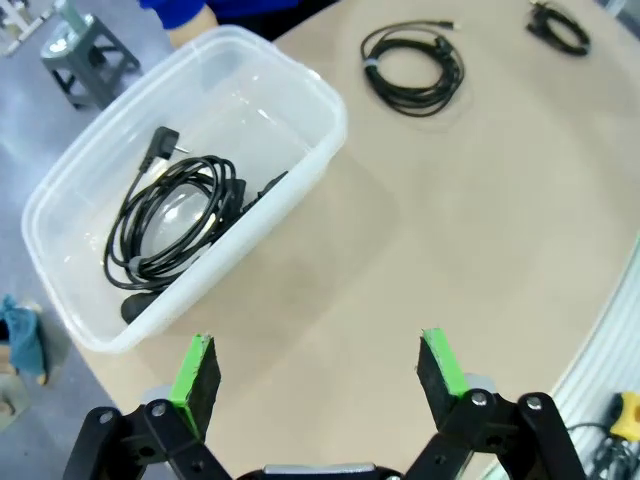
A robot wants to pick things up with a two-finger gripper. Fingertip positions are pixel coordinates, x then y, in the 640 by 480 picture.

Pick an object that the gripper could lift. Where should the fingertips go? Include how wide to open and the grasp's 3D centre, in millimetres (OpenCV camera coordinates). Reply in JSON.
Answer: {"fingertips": [[431, 78], [466, 90]], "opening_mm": 53, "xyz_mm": [182, -228, 448]}

